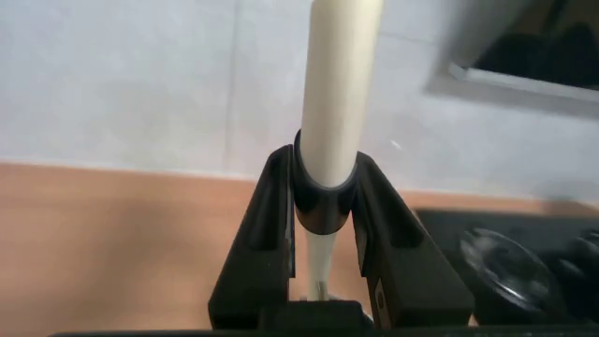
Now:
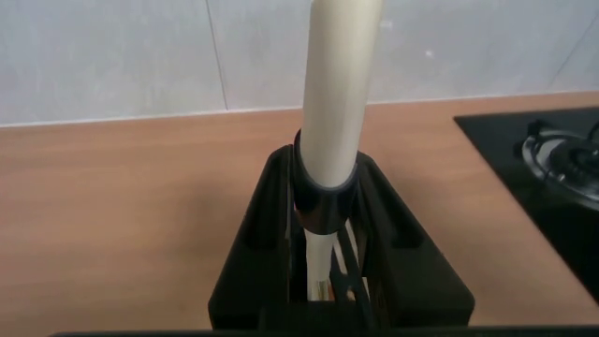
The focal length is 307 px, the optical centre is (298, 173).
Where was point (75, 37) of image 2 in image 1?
[101, 97]
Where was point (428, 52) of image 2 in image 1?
[395, 149]
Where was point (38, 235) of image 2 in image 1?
[38, 281]
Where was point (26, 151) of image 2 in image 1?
[26, 190]
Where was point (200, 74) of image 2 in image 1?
[205, 140]
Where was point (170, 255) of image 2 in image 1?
[167, 311]
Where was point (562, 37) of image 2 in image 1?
[493, 152]
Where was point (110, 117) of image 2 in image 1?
[110, 164]
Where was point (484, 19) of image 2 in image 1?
[440, 132]
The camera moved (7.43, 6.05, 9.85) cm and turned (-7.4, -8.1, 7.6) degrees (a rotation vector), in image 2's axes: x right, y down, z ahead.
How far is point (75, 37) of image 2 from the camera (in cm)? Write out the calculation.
Match in image 1: (101, 97)
Lens distortion: small
Without the rotation = (101, 97) rotated by (7.4, 8.1, -7.6) degrees = (142, 84)
Disparity in x = 142 - 75 = 67 px
Pixels from centre = 142 - 298 = -156 px
Depth = (focal length * move right - pixels from centre * move ahead) / disparity = (307 * 7.43 - (-156) * 9.85) / 67 = (2281.01 - (-1536.6)) / 67 = 3817.61 / 67 = 57.0 cm
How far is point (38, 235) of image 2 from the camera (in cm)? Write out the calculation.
Match in image 1: (38, 281)
Lens distortion: small
Without the rotation = (38, 281) rotated by (7.4, 8.1, -7.6) degrees = (124, 256)
Disparity in x = 124 - 38 = 86 px
Pixels from centre = 124 - 298 = -174 px
Depth = (focal length * move right - pixels from centre * move ahead) / disparity = (307 * 7.43 - (-174) * 9.85) / 86 = (2281.01 - (-1713.9)) / 86 = 3994.91 / 86 = 46.5 cm
